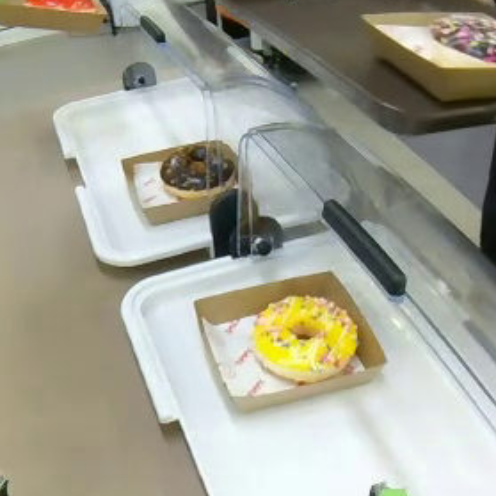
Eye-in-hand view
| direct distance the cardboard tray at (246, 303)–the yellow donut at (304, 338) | 3.0 inches |
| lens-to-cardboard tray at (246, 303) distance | 24.4 inches |
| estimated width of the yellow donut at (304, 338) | 3.6 inches |
